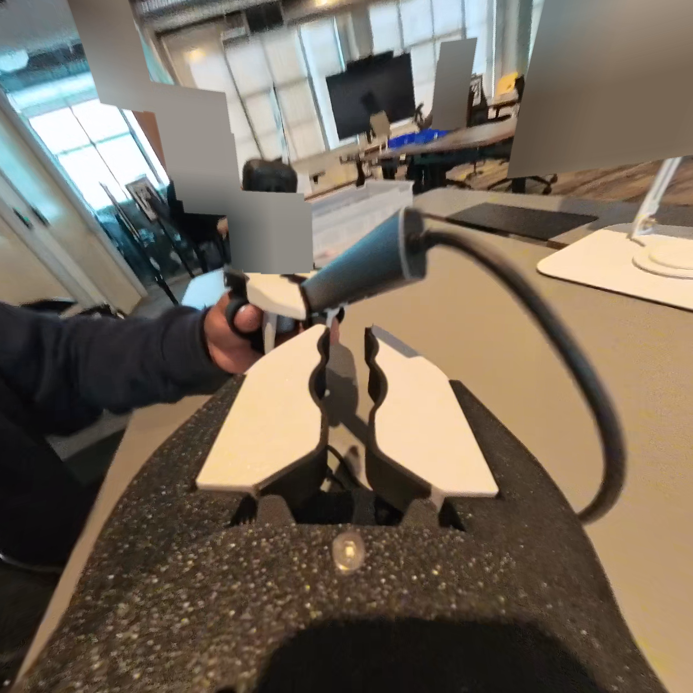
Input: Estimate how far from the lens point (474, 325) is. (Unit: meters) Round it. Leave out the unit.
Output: 0.31
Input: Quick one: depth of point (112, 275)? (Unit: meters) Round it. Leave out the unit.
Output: 3.30
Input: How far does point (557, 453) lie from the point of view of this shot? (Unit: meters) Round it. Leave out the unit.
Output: 0.19
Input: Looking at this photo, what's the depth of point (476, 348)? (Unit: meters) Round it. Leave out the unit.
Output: 0.28
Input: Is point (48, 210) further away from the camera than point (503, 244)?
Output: yes
